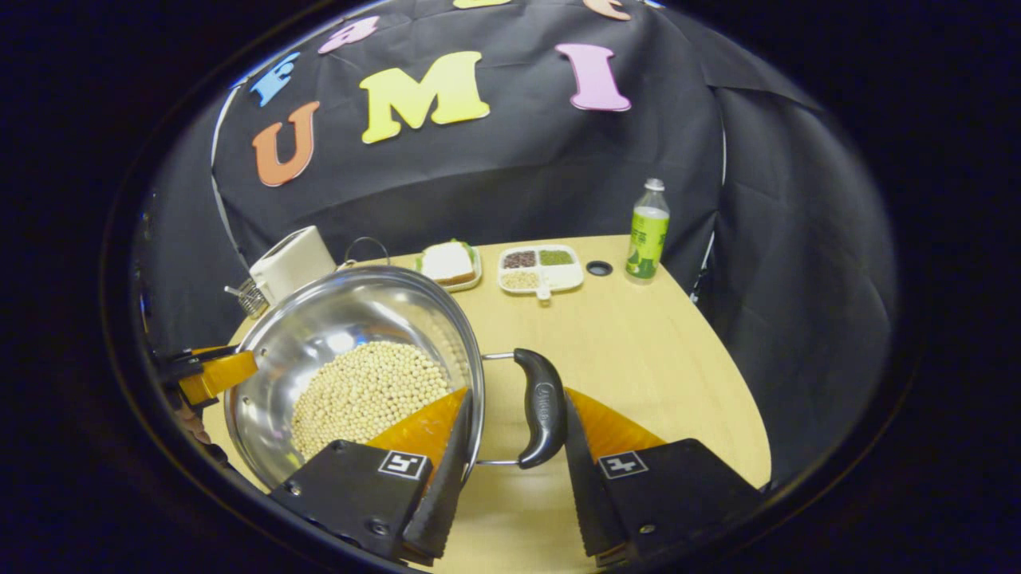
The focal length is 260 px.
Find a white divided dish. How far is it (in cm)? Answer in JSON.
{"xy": [558, 277], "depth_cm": 47.0}
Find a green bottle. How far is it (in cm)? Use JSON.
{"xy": [650, 222], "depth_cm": 35.8}
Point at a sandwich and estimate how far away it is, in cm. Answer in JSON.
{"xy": [444, 264], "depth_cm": 51.4}
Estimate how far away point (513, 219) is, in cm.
71.7
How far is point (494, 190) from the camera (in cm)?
65.9
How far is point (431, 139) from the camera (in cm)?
55.4
